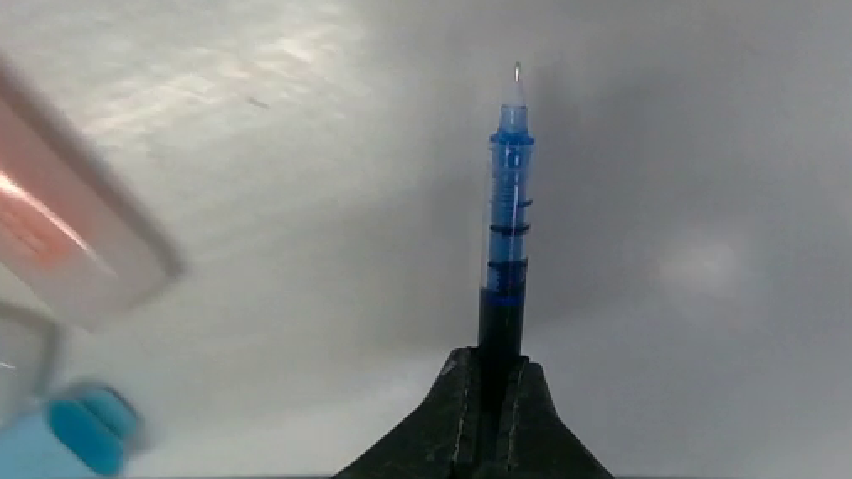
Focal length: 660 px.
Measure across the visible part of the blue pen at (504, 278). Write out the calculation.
True size ≈ 7.5 cm
Opposite edges: (497, 406), (516, 63)
Size in the image = √((516 - 497)² + (406 - 63)²) = 344 px
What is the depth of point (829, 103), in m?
0.16
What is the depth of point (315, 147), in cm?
14.5
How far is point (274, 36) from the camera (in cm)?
13.6
